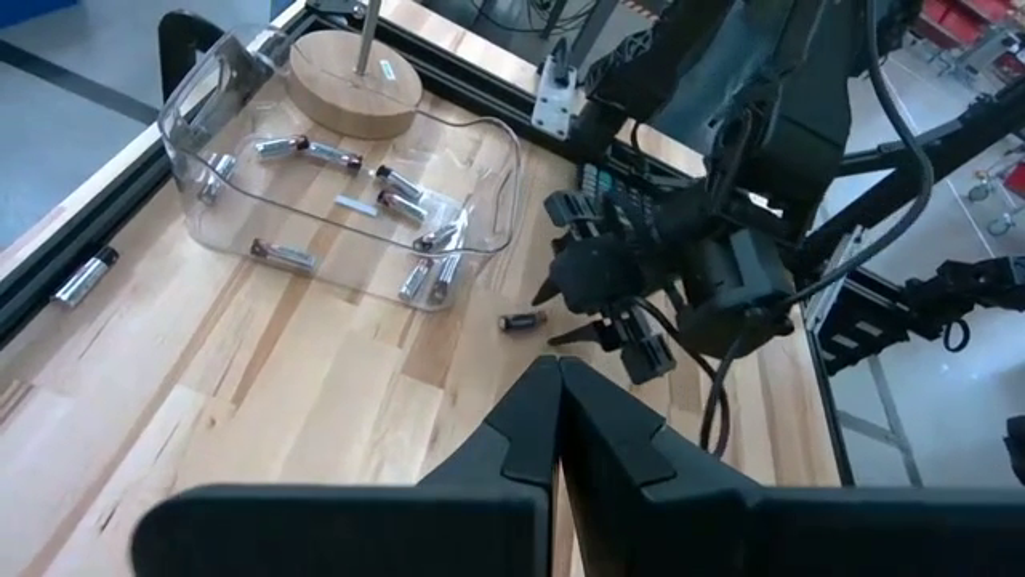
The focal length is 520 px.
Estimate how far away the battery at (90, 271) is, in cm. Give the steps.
Physical size ≈ 5.0 cm
Edges: (61, 305), (111, 249)
Size in the image = sqrt((111 - 61)^2 + (305 - 249)^2) = 75 px
Depth = focal length * physical size / size in the image = 520 * 5.0 / 75 = 34.7 cm
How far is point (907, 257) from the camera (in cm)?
294.6
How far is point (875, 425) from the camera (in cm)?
217.7
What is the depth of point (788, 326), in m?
0.33
